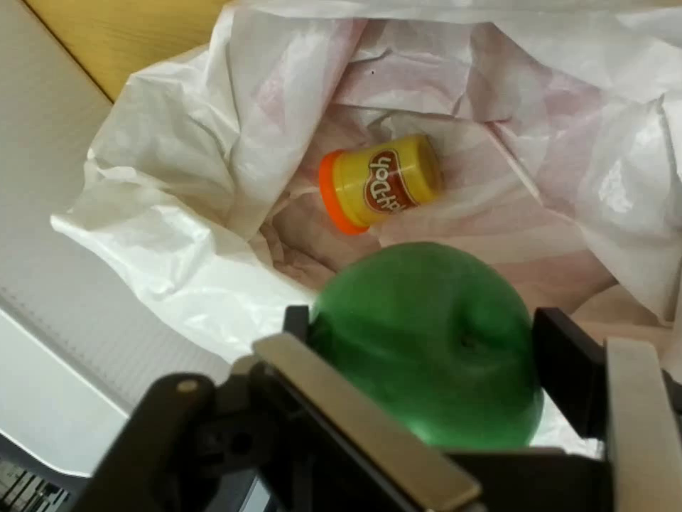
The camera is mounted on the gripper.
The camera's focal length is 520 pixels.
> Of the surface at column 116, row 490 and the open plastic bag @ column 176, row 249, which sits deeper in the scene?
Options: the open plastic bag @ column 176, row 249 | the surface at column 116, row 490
the open plastic bag @ column 176, row 249
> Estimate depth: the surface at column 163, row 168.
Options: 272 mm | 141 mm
272 mm
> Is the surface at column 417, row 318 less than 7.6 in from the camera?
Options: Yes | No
Yes
